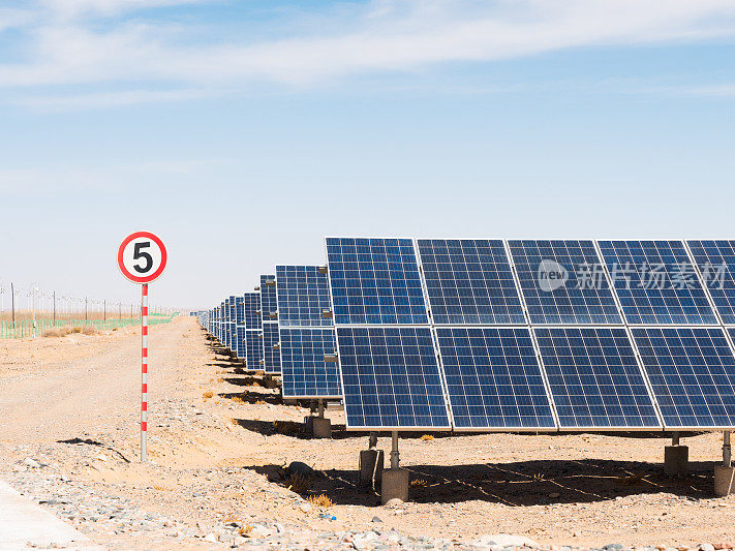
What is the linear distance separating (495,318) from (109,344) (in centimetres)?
5915

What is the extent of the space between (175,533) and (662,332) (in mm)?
9302

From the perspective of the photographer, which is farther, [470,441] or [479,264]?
[470,441]

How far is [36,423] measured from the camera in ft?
69.6

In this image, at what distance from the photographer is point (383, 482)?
44.7 ft

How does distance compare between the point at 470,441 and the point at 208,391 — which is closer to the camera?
the point at 470,441

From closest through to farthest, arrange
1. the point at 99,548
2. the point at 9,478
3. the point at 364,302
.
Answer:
the point at 99,548 < the point at 9,478 < the point at 364,302

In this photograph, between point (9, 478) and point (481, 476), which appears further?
point (481, 476)

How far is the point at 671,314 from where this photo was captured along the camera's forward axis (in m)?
15.3

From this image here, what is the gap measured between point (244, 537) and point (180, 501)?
10.9 feet

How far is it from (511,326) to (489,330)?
1.36ft

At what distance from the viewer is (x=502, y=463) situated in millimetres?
17641

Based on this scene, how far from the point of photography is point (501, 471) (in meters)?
16.7

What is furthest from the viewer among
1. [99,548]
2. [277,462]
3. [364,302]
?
[277,462]

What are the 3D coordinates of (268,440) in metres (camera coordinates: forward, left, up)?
(21.51, 2.50, -4.16)

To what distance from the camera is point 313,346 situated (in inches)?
902

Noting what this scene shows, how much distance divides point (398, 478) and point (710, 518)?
4.66m

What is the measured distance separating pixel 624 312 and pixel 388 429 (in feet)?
16.7

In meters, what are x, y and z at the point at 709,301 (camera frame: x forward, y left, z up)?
(15.67, -6.22, -0.47)

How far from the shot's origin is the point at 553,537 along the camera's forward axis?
38.7 feet

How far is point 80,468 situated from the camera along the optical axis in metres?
14.2

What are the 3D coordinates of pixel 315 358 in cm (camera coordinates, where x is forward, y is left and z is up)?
(2234, 135, -216)

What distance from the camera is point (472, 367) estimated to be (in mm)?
13819
